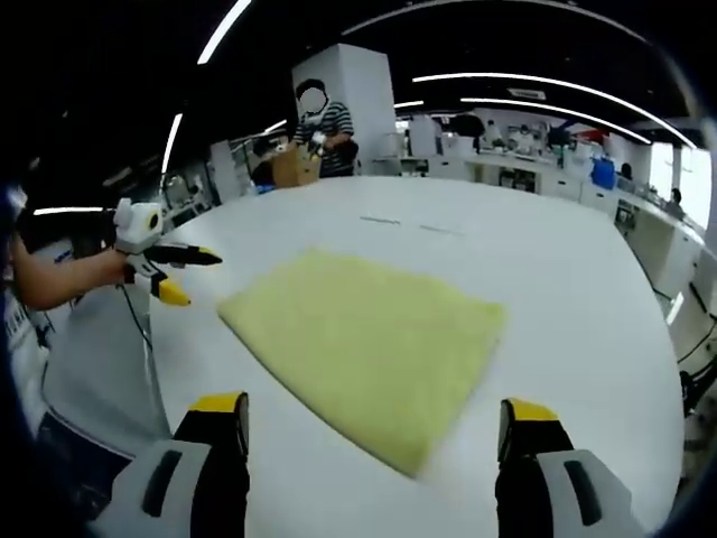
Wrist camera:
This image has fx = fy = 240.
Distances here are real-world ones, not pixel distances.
Going straight from the spot at pixel (254, 290) to the spot at pixel (435, 313) covers 27.7 cm.
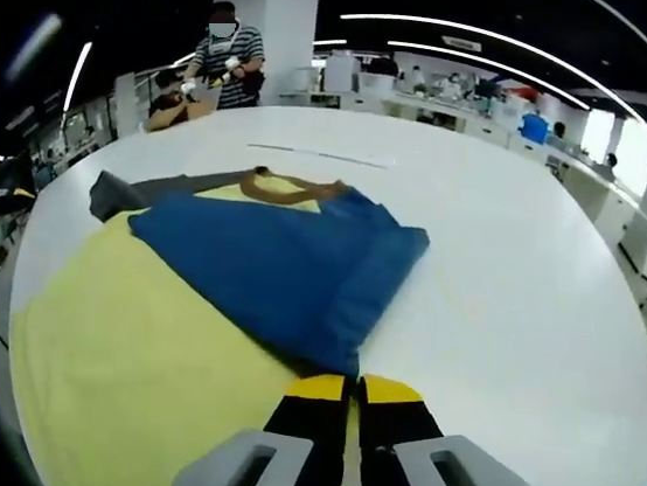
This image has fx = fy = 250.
Going straight from the spot at pixel (237, 82) to the spot at pixel (477, 268) covers 167.0 cm.
